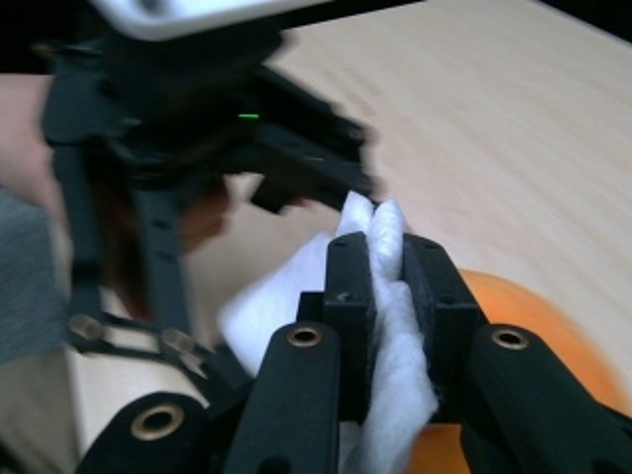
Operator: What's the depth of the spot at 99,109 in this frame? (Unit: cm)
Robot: approximately 13.1 cm
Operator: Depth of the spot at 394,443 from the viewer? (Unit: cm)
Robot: approximately 6.9 cm
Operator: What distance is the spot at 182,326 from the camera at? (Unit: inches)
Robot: approximately 4.7 in
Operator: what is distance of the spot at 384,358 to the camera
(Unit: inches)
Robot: approximately 3.2 in
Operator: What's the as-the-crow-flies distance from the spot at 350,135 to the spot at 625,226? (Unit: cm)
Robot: approximately 23.5 cm
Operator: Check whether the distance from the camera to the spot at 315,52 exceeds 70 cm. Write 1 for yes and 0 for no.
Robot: 0
